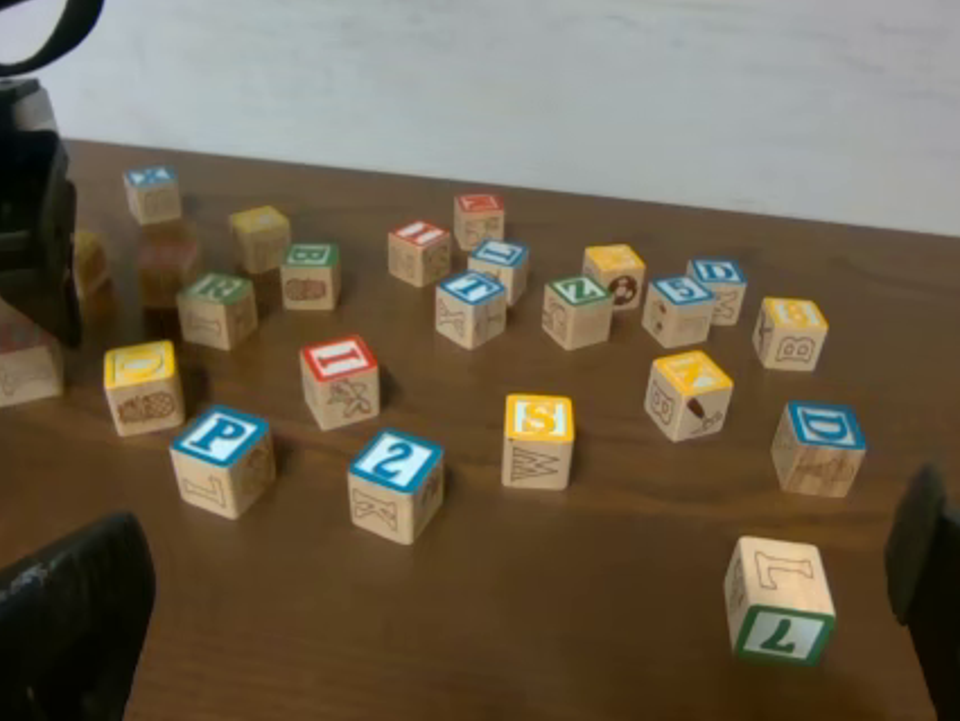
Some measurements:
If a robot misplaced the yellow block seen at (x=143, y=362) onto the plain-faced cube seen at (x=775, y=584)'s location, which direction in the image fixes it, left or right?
Left

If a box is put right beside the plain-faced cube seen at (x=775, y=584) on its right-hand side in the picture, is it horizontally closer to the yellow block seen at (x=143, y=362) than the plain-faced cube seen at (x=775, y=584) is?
No

